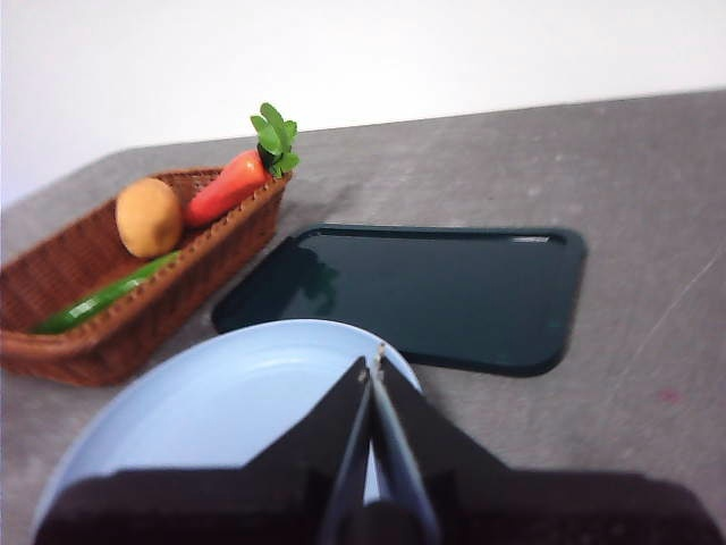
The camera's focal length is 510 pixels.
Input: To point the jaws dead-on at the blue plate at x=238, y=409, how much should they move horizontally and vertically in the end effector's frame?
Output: 8.3 centimeters left and 12.3 centimeters down
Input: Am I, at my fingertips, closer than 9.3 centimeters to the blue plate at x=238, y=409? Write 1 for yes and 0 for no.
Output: 0
